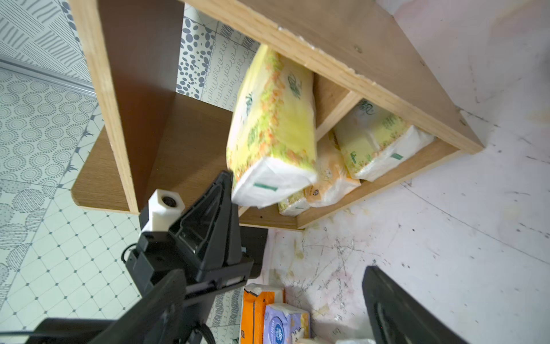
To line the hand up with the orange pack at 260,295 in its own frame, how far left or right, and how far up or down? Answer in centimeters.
Left 2.8 centimeters, down 33.5 centimeters
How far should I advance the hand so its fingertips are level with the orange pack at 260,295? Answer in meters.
0.199 meters
